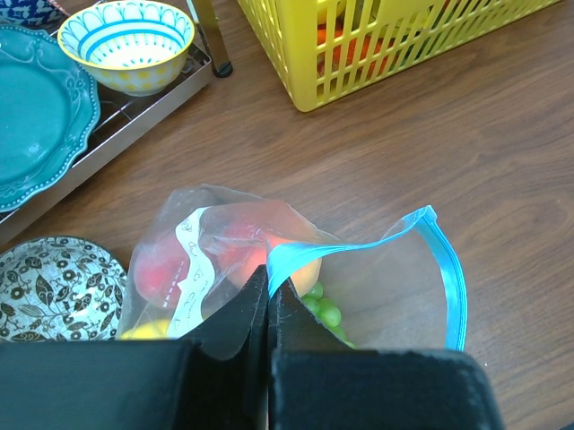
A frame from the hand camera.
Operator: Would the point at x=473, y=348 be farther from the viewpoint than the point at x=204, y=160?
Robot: nope
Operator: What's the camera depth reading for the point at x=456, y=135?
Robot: about 38.0 cm
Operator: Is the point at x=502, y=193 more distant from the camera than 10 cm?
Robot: yep
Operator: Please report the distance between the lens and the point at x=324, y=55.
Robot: about 29.6 cm
